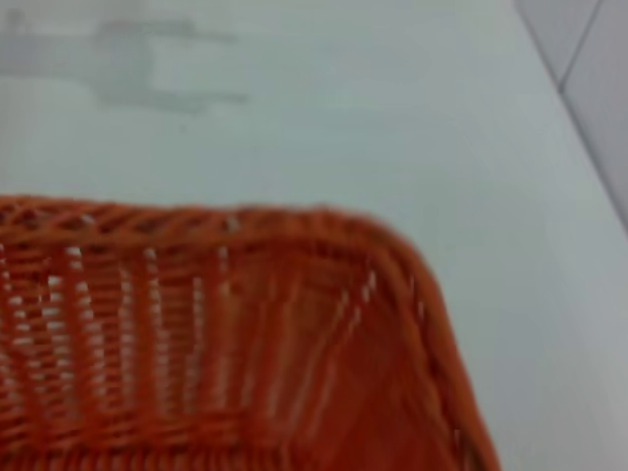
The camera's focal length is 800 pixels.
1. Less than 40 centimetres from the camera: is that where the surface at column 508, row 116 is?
no
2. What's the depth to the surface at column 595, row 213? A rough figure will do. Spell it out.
forty-six centimetres
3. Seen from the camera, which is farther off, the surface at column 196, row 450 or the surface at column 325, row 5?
the surface at column 325, row 5
